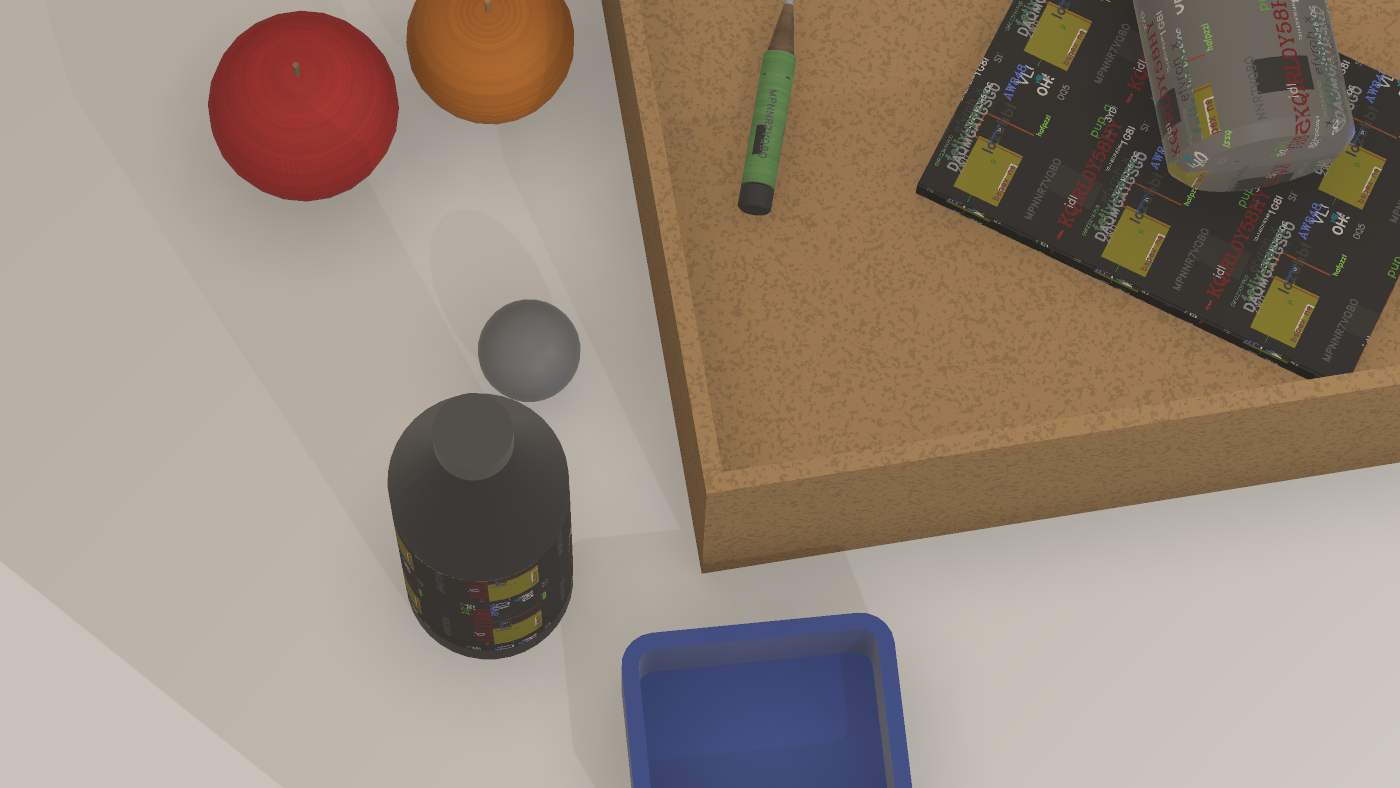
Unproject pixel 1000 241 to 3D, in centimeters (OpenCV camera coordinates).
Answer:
(12.8, -6.5, 186.1)

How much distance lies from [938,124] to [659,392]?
16.9 centimetres

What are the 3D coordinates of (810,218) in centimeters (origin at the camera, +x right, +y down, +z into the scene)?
(4.7, -7.5, 186.3)

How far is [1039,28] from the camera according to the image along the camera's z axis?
6.165 ft

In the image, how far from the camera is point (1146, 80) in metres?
1.873

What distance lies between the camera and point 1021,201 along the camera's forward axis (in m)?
1.856

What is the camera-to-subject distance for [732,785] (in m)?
1.789

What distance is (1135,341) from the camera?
184.9 cm

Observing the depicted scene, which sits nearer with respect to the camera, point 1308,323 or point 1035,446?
point 1035,446

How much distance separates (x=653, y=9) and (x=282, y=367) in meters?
0.225

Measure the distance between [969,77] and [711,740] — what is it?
1.024ft

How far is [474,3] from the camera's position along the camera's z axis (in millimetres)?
1823

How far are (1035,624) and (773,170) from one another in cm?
22.3

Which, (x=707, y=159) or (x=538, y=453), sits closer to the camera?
(x=538, y=453)

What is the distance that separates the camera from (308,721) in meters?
1.797

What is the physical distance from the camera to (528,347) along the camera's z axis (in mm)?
1802

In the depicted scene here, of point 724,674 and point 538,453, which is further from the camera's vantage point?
point 724,674
